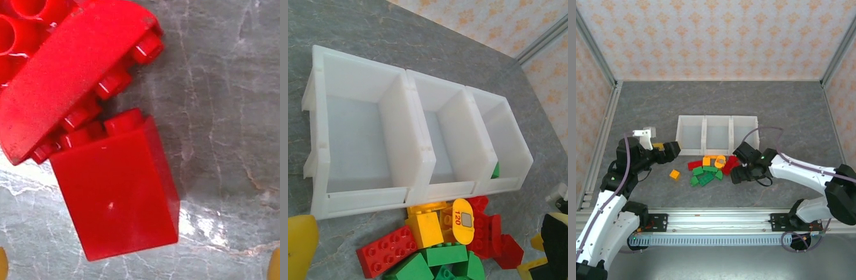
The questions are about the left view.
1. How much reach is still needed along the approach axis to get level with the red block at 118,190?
approx. 15 mm
